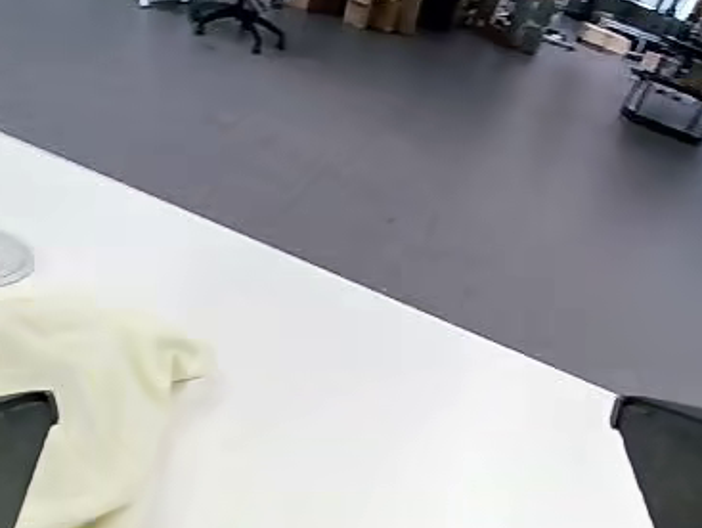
farthest of the surface at column 282, row 442 and the surface at column 4, row 496 = the surface at column 282, row 442
the T-shirt at column 92, row 412 depth value = 25.5 centimetres
lens-to-surface at column 153, row 310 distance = 33.0 centimetres
nearer the camera, the surface at column 385, row 431 or the surface at column 4, row 375 = the surface at column 4, row 375
the surface at column 446, row 446 depth (from camera) = 30.6 centimetres
range to the surface at column 180, row 427 = 26.4 centimetres
the surface at column 446, row 446 / the T-shirt at column 92, row 412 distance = 18.1 centimetres
